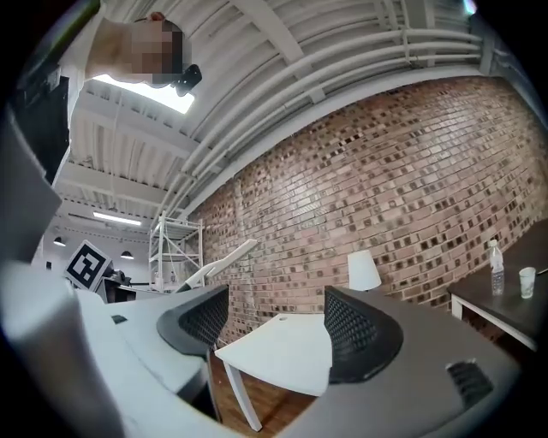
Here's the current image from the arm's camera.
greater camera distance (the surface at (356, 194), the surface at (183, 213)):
The surface at (183, 213).
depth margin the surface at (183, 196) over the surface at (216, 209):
1.1 ft.
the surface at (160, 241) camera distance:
4.2 ft.
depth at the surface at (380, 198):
2.3 ft.
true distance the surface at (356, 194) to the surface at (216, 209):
5.6 ft.
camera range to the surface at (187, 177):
5.6 ft.
